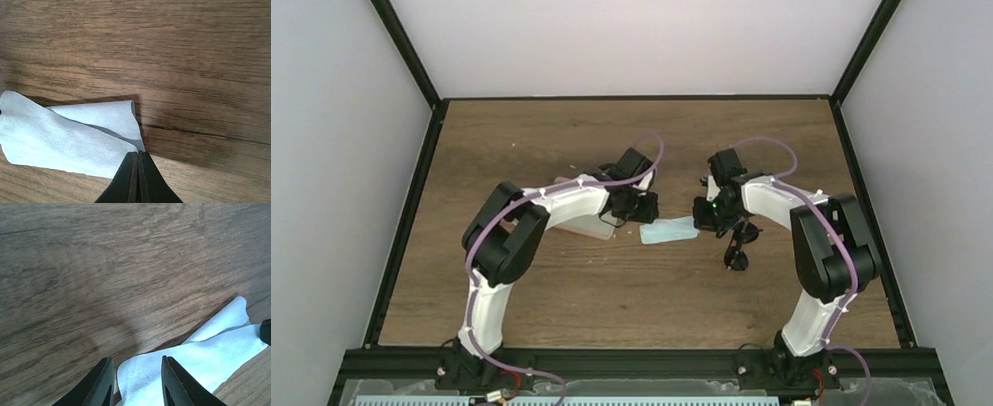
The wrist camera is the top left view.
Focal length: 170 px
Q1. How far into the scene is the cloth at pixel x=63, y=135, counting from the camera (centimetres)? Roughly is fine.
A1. 11 cm.

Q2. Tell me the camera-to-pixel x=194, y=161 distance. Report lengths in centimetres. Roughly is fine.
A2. 10 cm.

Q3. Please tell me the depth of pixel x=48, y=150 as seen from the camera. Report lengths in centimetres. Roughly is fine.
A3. 12 cm.

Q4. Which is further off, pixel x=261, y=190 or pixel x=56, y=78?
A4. Pixel x=56, y=78.

